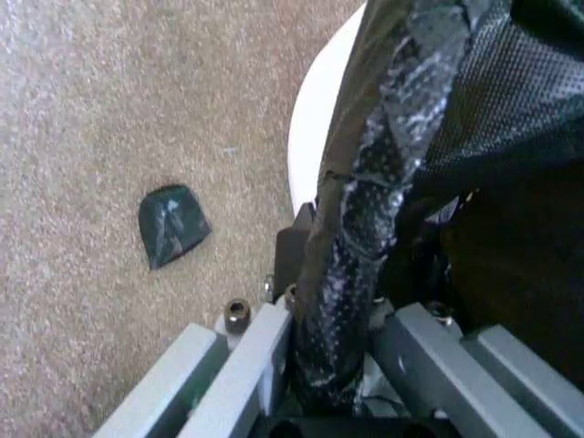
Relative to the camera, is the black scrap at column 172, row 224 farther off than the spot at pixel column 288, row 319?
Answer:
yes
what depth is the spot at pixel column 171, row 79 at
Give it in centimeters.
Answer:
~27.6 cm
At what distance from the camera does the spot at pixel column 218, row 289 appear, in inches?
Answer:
~13.0 in
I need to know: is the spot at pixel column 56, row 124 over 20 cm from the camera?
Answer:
yes
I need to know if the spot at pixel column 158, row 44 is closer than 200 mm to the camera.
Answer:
no
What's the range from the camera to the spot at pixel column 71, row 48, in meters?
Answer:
~0.240 m
